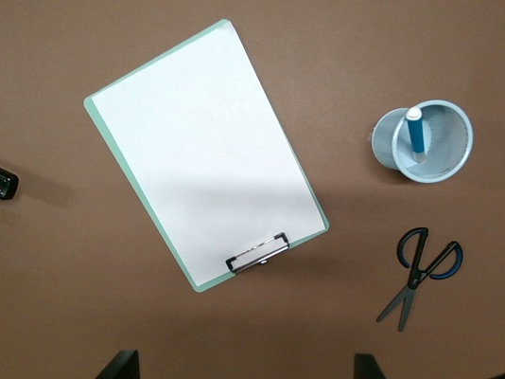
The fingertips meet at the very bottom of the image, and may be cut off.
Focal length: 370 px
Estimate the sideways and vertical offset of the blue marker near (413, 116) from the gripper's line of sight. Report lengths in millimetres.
Right by 158 mm, then up by 151 mm.
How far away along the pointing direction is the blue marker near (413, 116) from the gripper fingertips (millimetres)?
230 mm.
